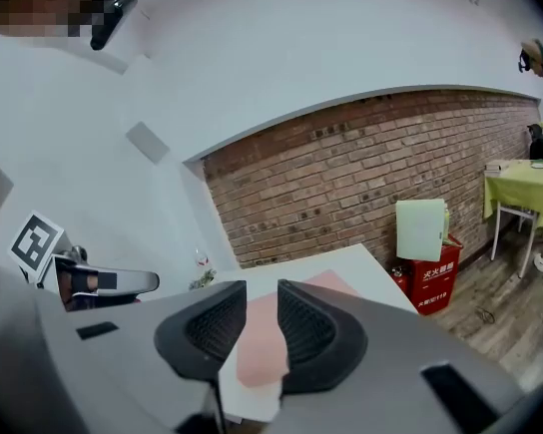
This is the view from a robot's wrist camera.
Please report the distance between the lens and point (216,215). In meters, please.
The depth is 0.93 meters.
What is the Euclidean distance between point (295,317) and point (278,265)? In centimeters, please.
Around 65 centimeters.
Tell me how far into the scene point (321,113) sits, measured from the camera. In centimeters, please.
The camera is 72 centimeters from point (321,113).
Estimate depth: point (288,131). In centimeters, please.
Its depth is about 77 centimeters.
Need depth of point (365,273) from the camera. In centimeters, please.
Point (365,273) sits about 47 centimeters away.
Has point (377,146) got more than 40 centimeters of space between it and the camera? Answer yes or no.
yes
